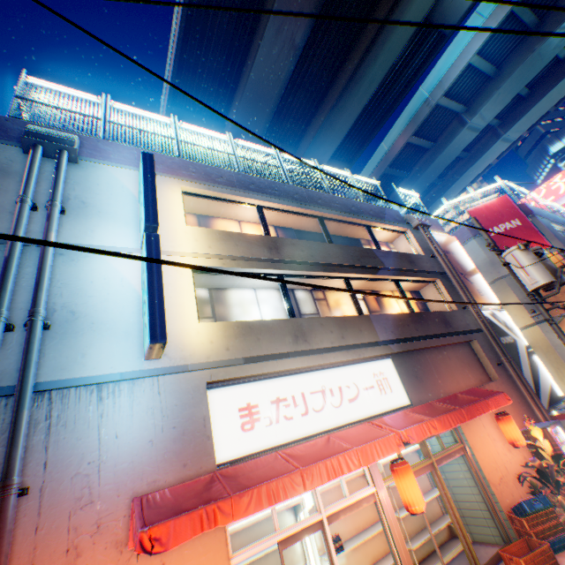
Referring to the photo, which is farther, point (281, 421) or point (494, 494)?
point (494, 494)

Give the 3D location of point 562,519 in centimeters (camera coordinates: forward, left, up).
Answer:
(750, -745, -630)

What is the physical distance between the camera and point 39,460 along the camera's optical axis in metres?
4.26

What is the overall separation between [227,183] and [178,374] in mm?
6749

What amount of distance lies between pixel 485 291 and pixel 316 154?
17.4m

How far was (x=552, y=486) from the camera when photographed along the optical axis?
7574 mm

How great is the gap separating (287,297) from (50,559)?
6.62 m

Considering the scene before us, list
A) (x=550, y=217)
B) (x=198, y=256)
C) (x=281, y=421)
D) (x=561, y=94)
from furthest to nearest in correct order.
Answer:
1. (x=561, y=94)
2. (x=550, y=217)
3. (x=198, y=256)
4. (x=281, y=421)

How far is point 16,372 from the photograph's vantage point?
4.68 metres

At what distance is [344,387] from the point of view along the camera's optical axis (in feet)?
25.5

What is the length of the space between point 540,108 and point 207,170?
32259mm

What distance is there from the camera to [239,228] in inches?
410

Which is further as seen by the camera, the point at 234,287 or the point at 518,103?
the point at 518,103

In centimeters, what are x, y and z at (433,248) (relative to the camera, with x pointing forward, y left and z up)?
(1389, -740, 167)

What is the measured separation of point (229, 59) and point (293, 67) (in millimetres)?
4229

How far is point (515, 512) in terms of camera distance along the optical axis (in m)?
7.41

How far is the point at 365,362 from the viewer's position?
8617mm

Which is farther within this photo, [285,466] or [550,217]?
[550,217]

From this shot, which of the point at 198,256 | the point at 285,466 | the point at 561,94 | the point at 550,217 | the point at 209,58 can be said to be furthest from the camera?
the point at 561,94

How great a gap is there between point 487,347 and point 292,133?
69.9 feet

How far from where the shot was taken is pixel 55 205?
614 centimetres

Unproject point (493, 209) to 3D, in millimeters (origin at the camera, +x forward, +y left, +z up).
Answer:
(18266, -13671, 4709)

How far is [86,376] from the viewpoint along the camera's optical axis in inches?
200
